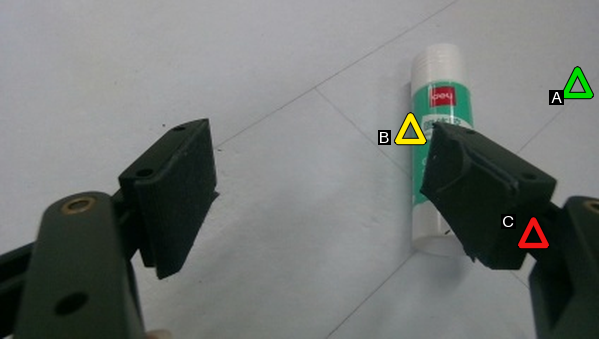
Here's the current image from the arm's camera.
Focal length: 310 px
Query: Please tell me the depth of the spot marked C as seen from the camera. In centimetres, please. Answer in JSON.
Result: {"result_cm": 7.2}
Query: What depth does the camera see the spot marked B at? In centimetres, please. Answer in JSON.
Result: {"result_cm": 15.3}
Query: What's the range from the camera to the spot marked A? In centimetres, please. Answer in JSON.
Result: {"result_cm": 16.8}
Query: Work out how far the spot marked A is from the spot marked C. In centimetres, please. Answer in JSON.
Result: {"result_cm": 15.1}
